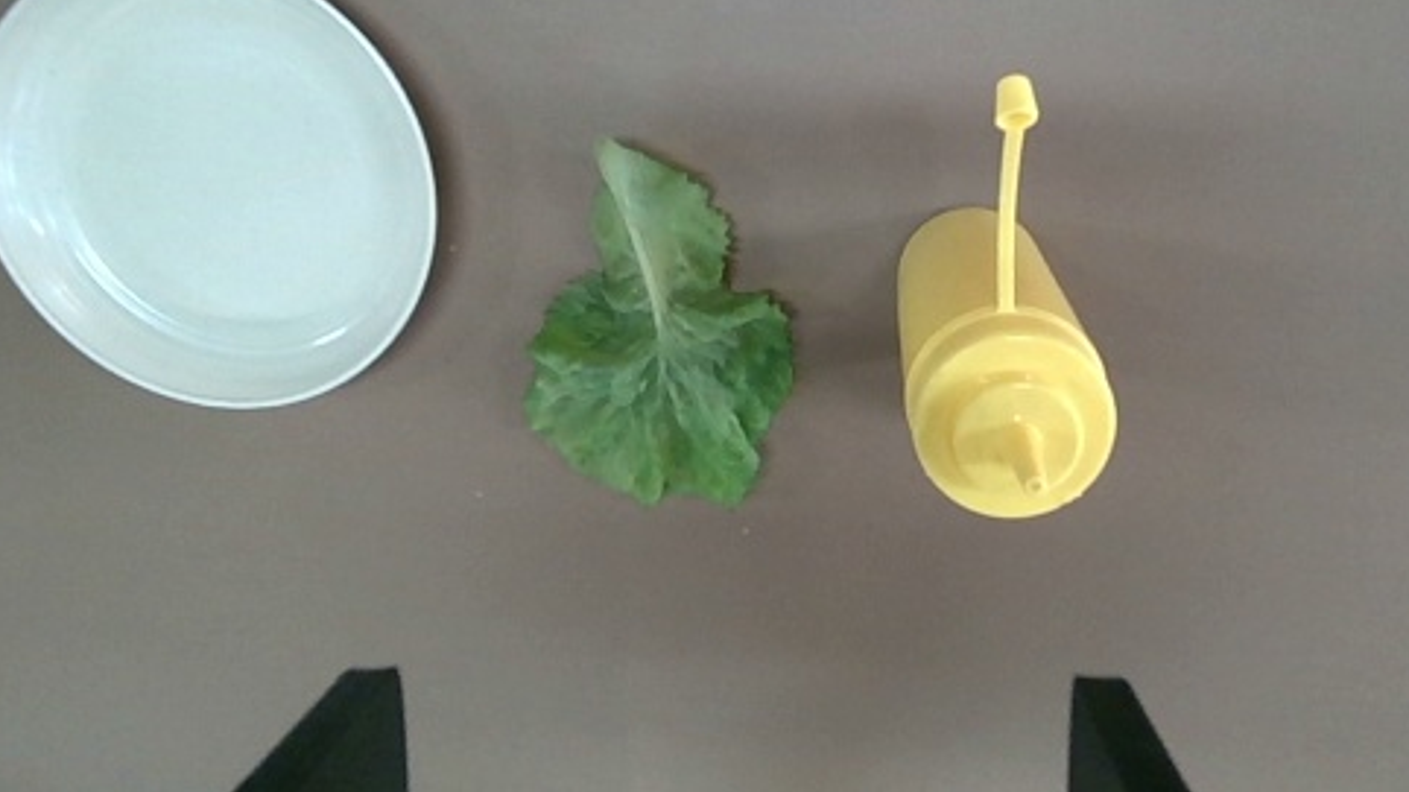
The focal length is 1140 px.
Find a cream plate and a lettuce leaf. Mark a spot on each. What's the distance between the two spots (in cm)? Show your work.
Cream plate: pixel (197, 168), depth ~ 49.0 cm
Lettuce leaf: pixel (656, 355), depth ~ 49.3 cm
Difference in the image plane ~ 21.6 cm
Depth difference = 49.3 - 49.0 = 0.3 cm
Distance = sqrt(difference in the image plane**2 + depth difference**2) = sqrt(21.6**2 + 0.3**2) = 21.6 cm
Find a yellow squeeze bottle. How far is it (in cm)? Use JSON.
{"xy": [1007, 360], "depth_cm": 33.5}
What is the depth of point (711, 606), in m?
0.553
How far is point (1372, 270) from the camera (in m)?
0.490
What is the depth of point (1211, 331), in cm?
50.1
